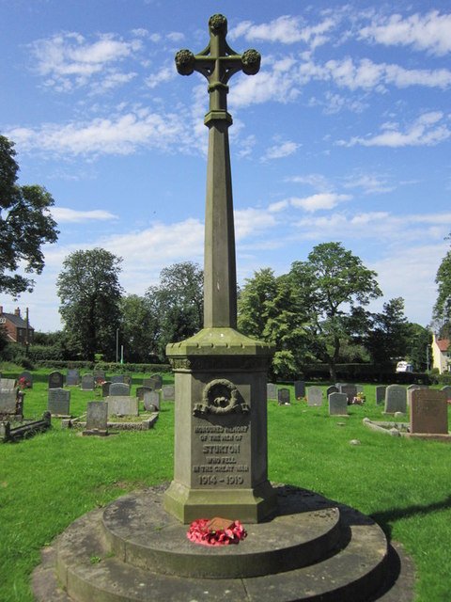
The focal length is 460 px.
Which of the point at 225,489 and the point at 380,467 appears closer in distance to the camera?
the point at 225,489

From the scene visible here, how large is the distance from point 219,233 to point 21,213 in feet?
104

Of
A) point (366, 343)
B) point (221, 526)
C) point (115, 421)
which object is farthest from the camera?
point (366, 343)

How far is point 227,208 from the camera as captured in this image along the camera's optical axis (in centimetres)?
564

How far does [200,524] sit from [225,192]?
3.74 metres

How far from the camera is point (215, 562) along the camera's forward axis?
4129mm

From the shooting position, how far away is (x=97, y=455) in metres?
10.2

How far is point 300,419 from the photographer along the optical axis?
16.4m

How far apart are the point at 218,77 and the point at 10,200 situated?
99.6 ft

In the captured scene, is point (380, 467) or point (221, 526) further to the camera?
point (380, 467)

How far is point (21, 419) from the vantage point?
13633mm

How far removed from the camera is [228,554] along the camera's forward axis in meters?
4.14

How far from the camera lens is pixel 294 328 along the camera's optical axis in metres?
38.3

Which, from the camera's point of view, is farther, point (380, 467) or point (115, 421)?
point (115, 421)

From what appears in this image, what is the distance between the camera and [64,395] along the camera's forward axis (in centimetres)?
1595

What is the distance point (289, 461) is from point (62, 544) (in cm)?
576

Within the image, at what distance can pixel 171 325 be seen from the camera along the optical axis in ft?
168

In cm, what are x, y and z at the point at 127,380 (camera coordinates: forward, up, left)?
(2938, -507, 627)

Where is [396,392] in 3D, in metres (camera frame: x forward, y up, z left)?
(18.03, -3.59, -6.72)

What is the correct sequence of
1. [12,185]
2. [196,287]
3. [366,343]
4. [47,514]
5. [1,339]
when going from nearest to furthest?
[47,514] → [12,185] → [1,339] → [366,343] → [196,287]

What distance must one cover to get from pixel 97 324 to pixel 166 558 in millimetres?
55263

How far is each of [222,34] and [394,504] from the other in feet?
22.8

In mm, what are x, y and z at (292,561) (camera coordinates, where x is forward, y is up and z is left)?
(4309, -2432, -629)
